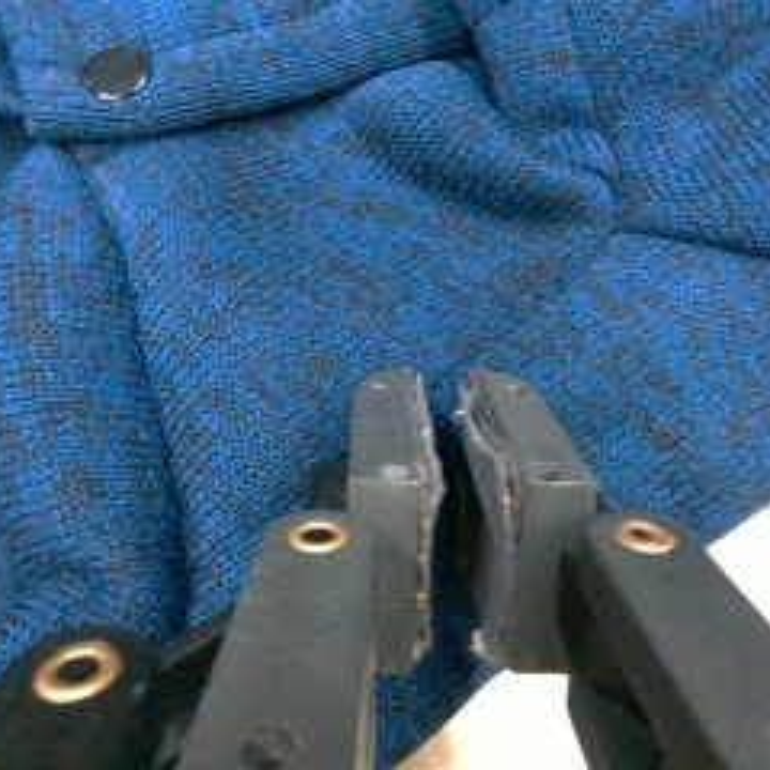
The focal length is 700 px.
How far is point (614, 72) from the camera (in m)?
0.147
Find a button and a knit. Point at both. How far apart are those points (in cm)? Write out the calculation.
Button: pixel (117, 68), depth ≈ 16.1 cm
Knit: pixel (261, 274), depth ≈ 14.8 cm
Offset in the image plane ≈ 6.2 cm
Depth offset = 16.1 - 14.8 = 1.3 cm
Distance = sqrt(offset in the image plane^2 + depth offset^2) = sqrt(6.2^2 + 1.3^2) = 6.3 cm
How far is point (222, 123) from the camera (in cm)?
16.7
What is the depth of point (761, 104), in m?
0.142
